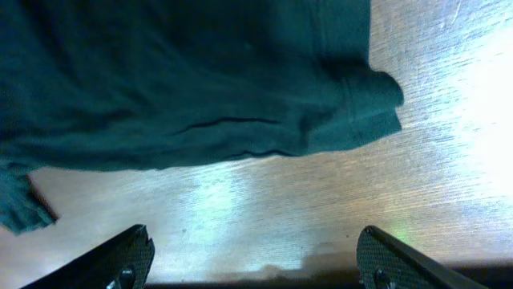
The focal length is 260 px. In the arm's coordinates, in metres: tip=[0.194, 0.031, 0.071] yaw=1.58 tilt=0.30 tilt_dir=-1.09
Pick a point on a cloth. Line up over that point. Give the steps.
Cloth: at (150, 84)
Spot straight below the gripper: (290, 132)
Error right in the image ≈ -0.096 m
Error up in the image ≈ 0.020 m
Image right, in the arm's axes = (cos(yaw), sin(yaw)) = (cos(1.58), sin(1.58)) = (-0.009, 1.000)
Image up, in the arm's axes = (-sin(yaw), cos(yaw)) = (-1.000, -0.009)
Move = error right * image right + error up * image up = -0.096 * (-0.009, 1.000) + 0.020 * (-1.000, -0.009) = (-0.019, -0.096) m
Target = tip + move = (0.194, 0.031) + (-0.019, -0.096) = (0.175, -0.065) m
Length of the move = sqrt((-0.019)^2 + (-0.096)^2) = 0.098 m
Lined up before moving (within 0.02 m)? 0.098 >= 0.02, so no
